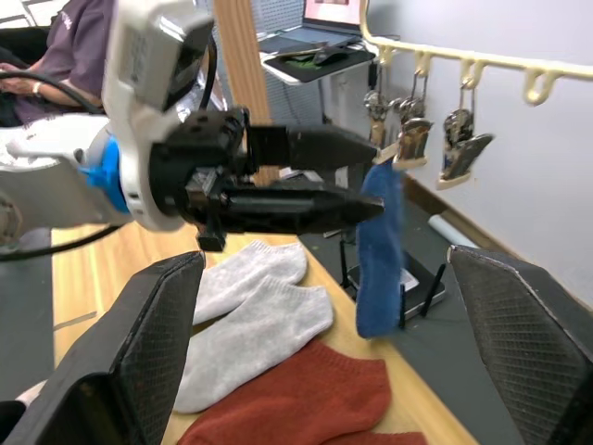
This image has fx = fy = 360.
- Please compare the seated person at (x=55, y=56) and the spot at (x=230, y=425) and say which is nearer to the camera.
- The spot at (x=230, y=425).
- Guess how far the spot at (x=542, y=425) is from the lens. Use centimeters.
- Approximately 6.7 cm.
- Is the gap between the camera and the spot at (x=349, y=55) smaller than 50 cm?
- No.
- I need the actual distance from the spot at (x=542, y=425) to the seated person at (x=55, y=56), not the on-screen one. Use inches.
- Approximately 54.3 in.
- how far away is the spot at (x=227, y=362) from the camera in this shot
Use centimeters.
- Approximately 33.8 cm.
